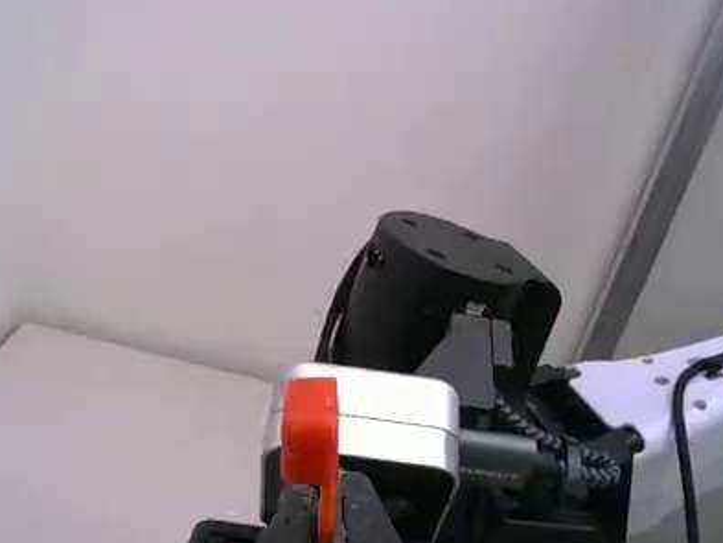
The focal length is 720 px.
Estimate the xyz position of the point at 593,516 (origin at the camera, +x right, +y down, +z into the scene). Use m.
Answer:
(0.092, 0.098, 0.293)

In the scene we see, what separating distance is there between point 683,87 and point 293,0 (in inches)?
18.69

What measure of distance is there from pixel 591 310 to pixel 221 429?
20.22 inches

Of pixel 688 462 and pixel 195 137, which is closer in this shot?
pixel 688 462

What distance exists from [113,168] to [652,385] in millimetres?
777

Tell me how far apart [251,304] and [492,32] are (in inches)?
18.77

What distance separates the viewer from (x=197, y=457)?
85.8cm

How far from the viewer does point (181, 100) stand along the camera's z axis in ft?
2.92

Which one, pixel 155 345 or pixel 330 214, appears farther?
pixel 155 345

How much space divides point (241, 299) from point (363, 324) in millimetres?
759

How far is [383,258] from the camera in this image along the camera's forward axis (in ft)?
0.84

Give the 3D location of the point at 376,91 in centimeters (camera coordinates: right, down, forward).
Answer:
(1.7, -22.2, 88.1)

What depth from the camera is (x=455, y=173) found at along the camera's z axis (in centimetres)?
92.1

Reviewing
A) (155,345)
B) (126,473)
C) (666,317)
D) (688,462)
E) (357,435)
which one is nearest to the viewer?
(357,435)

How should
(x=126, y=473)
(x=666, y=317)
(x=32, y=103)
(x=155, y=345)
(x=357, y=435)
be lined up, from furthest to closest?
(x=155, y=345), (x=666, y=317), (x=32, y=103), (x=126, y=473), (x=357, y=435)

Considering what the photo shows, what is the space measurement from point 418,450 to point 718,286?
904mm

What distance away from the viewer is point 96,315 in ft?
3.34

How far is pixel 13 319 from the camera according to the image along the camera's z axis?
39.29 inches

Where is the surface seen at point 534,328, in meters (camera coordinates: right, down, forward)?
(0.064, 0.021, 0.272)

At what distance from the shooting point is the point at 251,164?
923 mm

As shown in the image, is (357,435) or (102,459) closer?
(357,435)

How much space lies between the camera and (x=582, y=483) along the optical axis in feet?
0.94

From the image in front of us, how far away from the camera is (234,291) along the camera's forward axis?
997 mm
